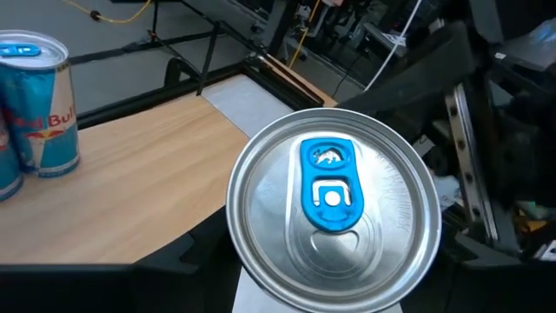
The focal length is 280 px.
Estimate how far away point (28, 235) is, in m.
0.247
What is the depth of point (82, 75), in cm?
168.7
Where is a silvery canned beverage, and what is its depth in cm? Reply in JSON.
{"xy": [10, 174], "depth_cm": 25.1}
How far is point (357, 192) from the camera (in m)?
0.075
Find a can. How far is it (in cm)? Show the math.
Location: (333, 208)
Edges: (226, 209), (440, 209)
Size in pixels = 440 − 226 = 214 px
True size ≈ 5.5 cm
Distance from the camera = focal length × true size / size in pixels = 280 × 5.5 / 214 = 7.2 cm
